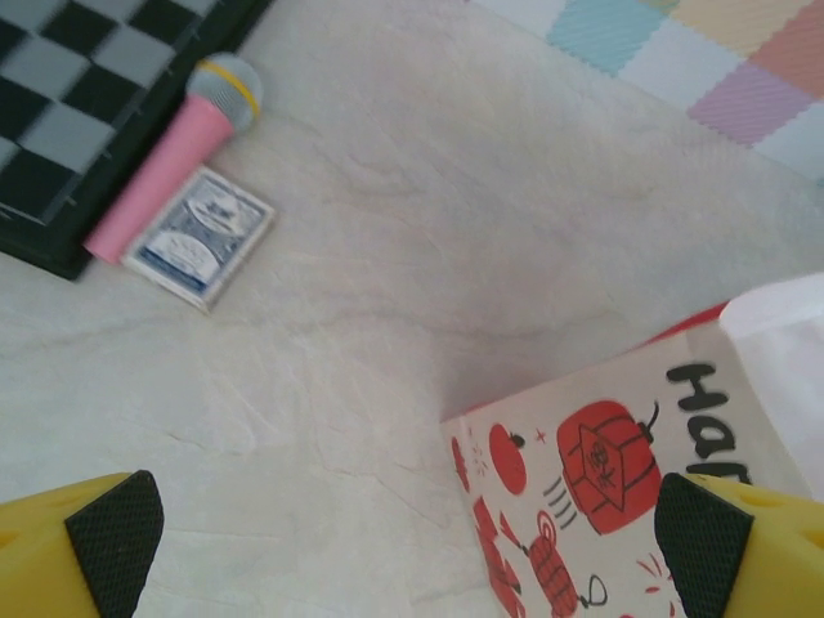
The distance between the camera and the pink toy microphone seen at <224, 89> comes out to 35.9 centimeters.
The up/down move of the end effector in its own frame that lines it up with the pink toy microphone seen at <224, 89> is 5.7 centimeters up.
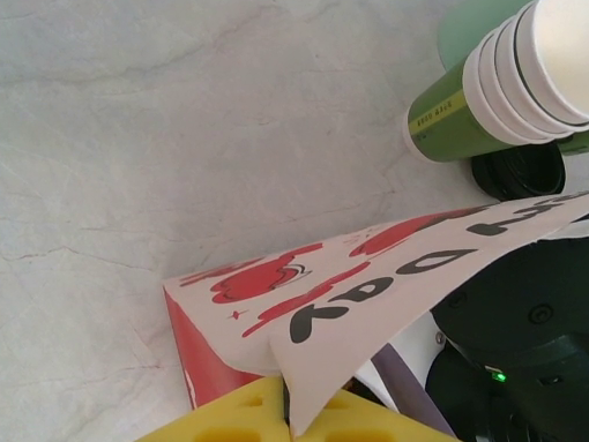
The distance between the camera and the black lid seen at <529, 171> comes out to 41.5 centimeters.
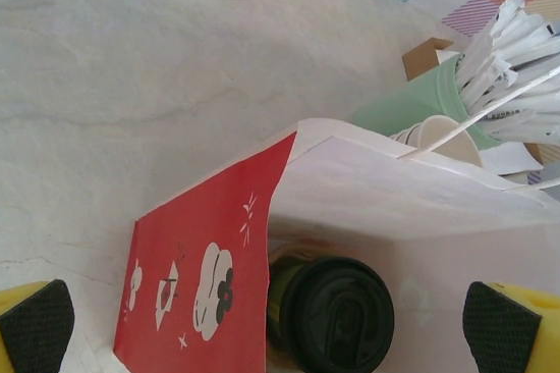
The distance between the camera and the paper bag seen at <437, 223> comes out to 28.1 centimeters.
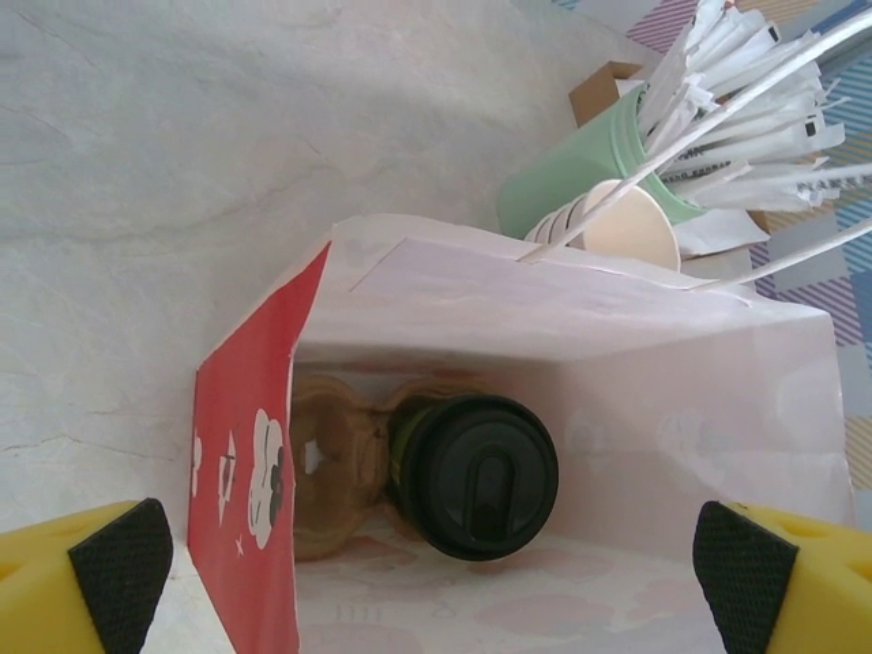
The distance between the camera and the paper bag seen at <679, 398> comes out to 26.2 centimeters.
